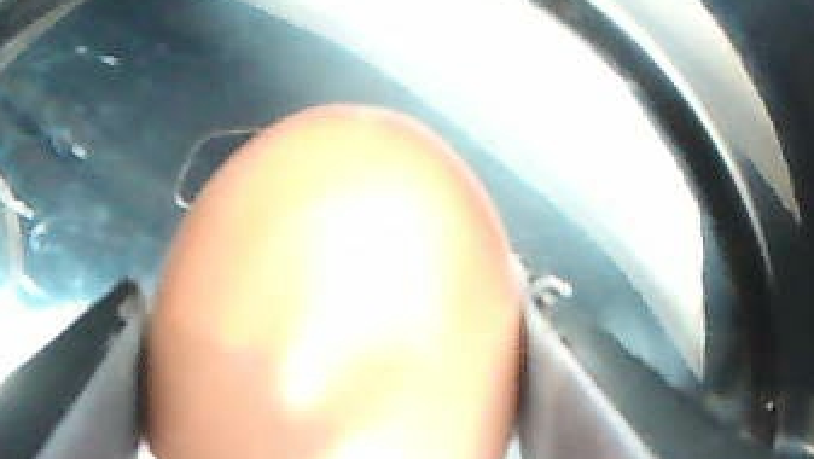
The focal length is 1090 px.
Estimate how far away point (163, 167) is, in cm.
16.5
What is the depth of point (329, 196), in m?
0.117
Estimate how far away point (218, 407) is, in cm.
11.3
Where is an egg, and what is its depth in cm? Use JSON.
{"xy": [334, 341], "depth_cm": 11.1}
